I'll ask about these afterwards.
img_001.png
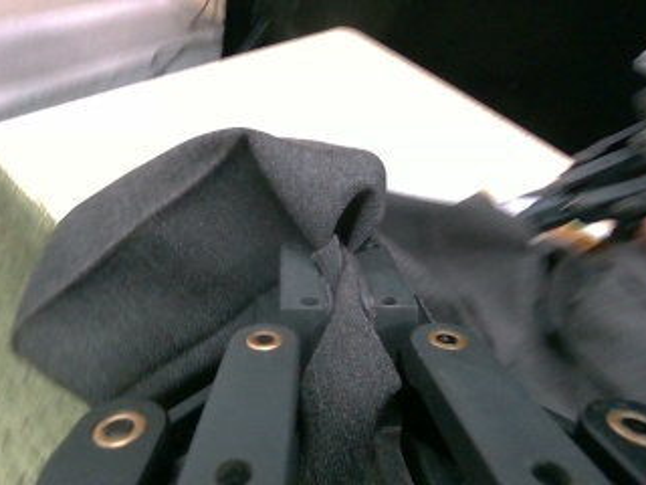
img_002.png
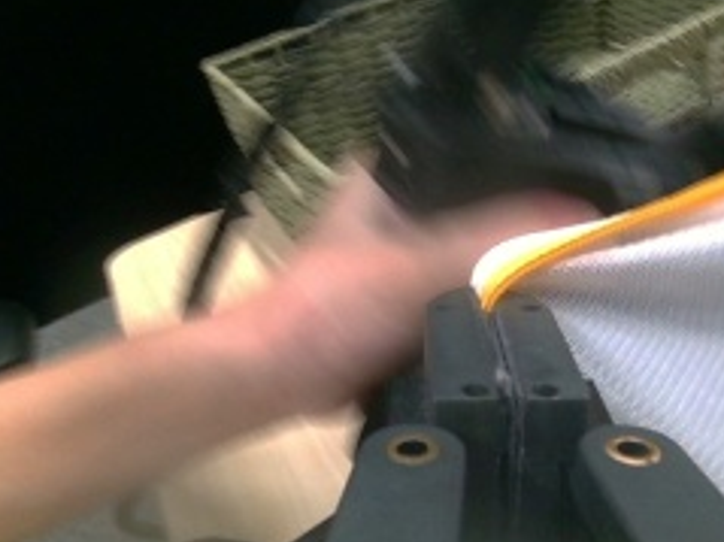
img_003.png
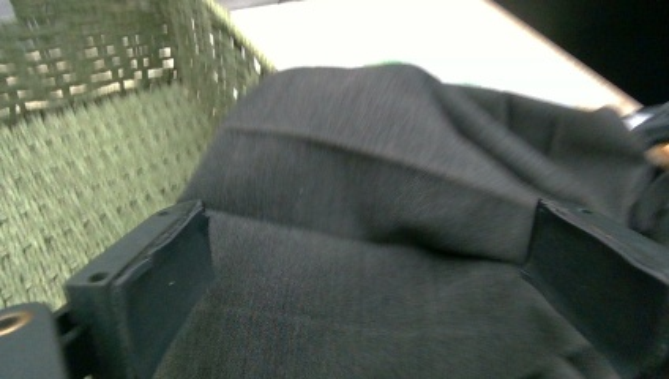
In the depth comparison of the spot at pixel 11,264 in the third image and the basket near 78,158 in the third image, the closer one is the spot at pixel 11,264 in the third image.
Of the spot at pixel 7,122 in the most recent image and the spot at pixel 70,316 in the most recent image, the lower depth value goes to the spot at pixel 70,316 in the most recent image.
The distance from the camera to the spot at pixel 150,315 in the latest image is 6.6 cm.
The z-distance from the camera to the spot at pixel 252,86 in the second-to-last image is 52.8 cm.
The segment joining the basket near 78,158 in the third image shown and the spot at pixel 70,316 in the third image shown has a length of 25.8 cm.
